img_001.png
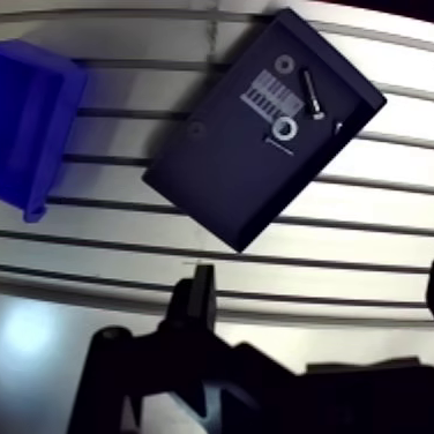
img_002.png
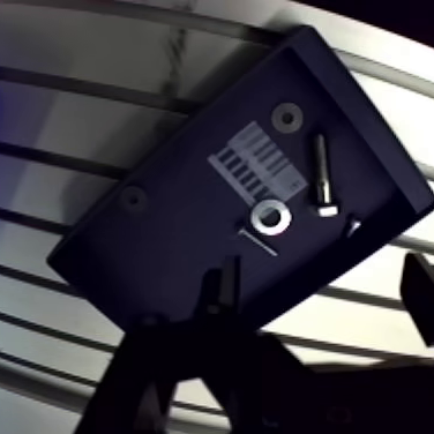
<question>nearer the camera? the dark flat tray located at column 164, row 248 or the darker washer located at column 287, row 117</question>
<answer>The darker washer</answer>
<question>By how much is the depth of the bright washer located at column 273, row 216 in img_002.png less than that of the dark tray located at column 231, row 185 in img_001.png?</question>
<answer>17.3 centimetres</answer>
